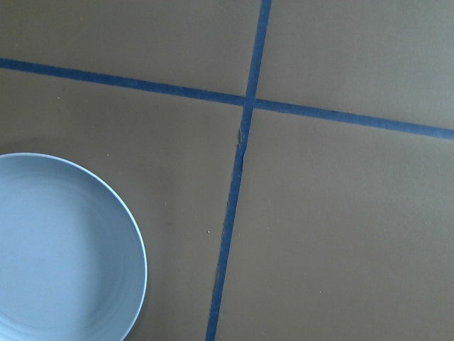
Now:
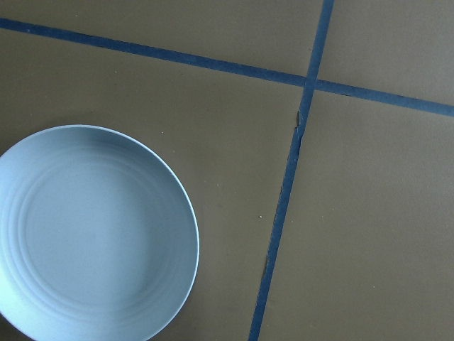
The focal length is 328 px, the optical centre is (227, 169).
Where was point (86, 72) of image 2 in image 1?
[29, 99]
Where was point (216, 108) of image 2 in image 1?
[159, 129]
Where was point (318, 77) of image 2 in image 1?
[256, 97]
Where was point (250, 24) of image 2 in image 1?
[188, 48]
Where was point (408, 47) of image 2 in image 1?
[339, 66]
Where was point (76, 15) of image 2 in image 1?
[16, 44]
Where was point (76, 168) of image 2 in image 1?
[23, 194]
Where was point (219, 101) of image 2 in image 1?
[162, 123]
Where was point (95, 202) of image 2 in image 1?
[44, 226]
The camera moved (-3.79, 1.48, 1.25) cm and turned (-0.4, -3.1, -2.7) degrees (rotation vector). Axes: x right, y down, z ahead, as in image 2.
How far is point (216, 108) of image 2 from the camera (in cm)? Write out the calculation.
Same point in image 1: (159, 129)
Lens distortion: small
Corrected for the turn = (159, 129) rotated by (0.4, 3.1, 2.7) degrees = (179, 124)
Parallax in x = 179 - 216 = -37 px
Pixels from centre = 179 - 227 = -48 px
Depth = (focal length × move right - pixels from centre × move ahead) / parallax = (328 × (-3.79) - (-48) × 1.25) / (-37) = (-1243.12 - (-60)) / (-37) = -1183.12 / (-37) = 32.0 cm
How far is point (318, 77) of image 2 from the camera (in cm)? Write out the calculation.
Same point in image 1: (256, 97)
Lens distortion: small
Corrected for the turn = (256, 97) rotated by (0.4, 3.1, 2.7) degrees = (277, 96)
Parallax in x = 277 - 318 = -41 px
Pixels from centre = 277 - 227 = 50 px
Depth = (focal length × move right - pixels from centre × move ahead) / parallax = (328 × (-3.79) - 50 × 1.25) / (-41) = (-1243.12 - 62.5) / (-41) = -1305.62 / (-41) = 31.8 cm
